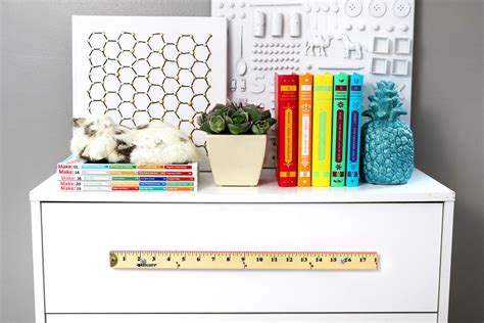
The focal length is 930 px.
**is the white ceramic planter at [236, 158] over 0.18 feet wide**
yes

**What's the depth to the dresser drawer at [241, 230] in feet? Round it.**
around 5 feet

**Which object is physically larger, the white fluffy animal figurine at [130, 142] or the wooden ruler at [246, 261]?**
the wooden ruler

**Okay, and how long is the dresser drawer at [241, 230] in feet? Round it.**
around 2 feet

